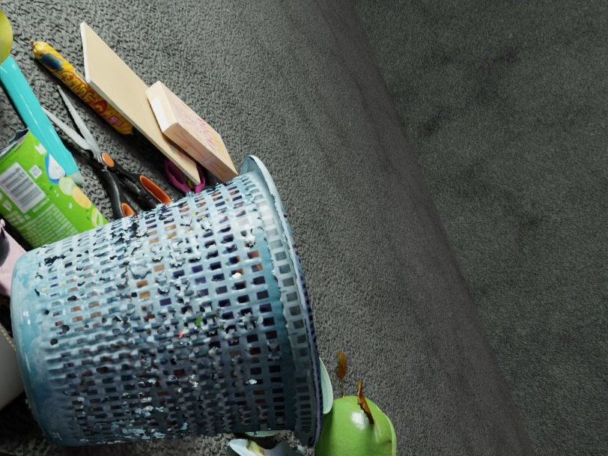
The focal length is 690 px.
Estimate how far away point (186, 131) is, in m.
0.930
